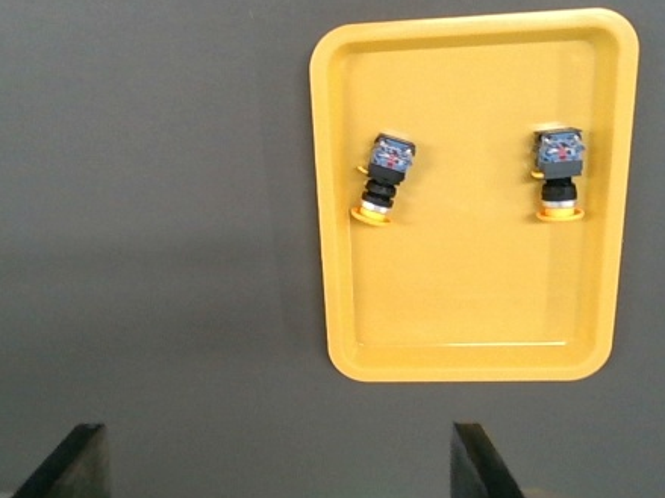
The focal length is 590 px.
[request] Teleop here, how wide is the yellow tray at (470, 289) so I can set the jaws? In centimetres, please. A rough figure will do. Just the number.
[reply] 27
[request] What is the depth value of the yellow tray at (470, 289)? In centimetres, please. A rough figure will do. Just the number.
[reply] 57
